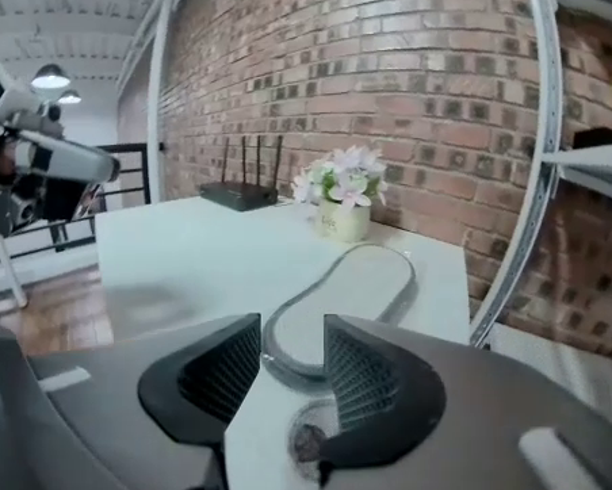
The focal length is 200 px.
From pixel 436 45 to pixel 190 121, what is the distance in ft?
4.595

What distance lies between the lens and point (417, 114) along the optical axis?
0.425m

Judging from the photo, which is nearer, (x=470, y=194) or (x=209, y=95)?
(x=470, y=194)

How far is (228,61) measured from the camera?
2.428ft

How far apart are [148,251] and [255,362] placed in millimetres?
332

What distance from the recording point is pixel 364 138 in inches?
20.76

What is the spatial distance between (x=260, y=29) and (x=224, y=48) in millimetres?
304

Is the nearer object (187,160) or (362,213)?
(362,213)

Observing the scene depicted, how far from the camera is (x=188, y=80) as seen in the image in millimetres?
993

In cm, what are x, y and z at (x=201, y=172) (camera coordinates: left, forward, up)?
(66.5, 113.7, 44.7)

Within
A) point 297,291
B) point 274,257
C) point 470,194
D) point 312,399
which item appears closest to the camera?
point 312,399

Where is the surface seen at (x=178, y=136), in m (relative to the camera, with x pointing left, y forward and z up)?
(0.978, 1.243, 0.813)

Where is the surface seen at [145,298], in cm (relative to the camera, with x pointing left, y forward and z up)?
(20.2, 21.8, -7.6)

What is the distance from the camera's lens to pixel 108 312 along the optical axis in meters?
0.182

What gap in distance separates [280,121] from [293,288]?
25.90 inches

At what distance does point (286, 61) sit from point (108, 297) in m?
0.865

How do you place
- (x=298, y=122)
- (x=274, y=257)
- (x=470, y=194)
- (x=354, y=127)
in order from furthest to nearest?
(x=298, y=122) > (x=354, y=127) > (x=470, y=194) > (x=274, y=257)

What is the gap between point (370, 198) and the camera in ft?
1.325

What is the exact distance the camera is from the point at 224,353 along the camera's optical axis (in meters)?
0.081

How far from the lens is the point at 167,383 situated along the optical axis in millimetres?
50

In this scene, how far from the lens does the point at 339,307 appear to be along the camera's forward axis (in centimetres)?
25.7

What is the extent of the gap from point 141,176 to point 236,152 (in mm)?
1296
